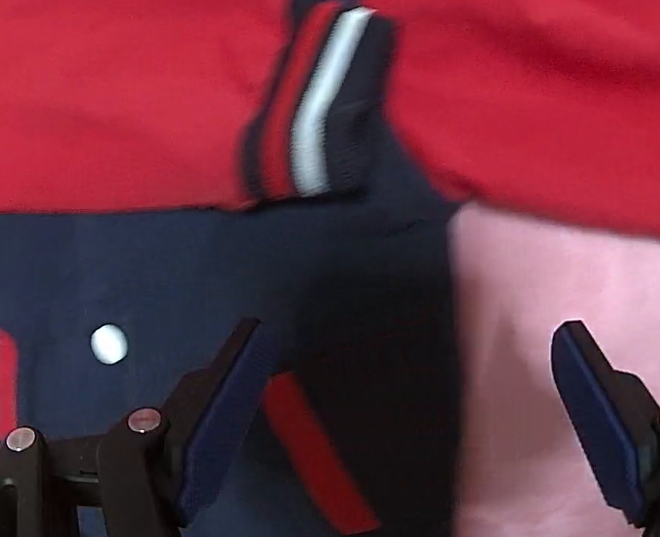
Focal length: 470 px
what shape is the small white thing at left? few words Round, like a dot
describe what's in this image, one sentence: A robot gripper's two fingers are open over red and navy fabric with striped trim, next to a pink surface.
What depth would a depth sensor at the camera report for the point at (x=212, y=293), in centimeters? Close to 18.9 centimeters.
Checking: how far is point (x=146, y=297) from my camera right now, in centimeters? Estimated at 19.4 centimeters.
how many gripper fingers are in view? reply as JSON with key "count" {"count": 2}
